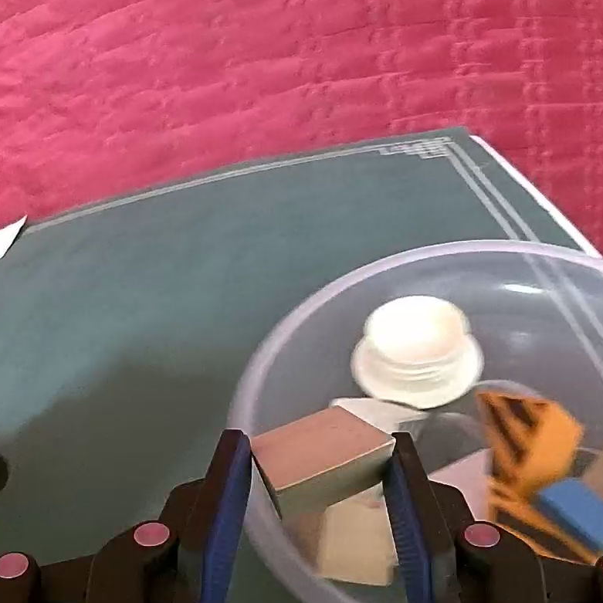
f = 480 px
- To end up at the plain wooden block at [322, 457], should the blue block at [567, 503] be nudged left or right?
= left
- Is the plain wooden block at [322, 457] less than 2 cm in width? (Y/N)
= N.
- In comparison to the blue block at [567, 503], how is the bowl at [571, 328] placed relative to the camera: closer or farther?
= farther
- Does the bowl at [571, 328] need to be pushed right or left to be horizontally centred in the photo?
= left
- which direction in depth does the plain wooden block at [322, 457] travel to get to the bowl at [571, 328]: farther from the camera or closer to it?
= farther
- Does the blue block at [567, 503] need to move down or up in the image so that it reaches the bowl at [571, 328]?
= up
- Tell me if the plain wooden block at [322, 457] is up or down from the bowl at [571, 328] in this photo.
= down
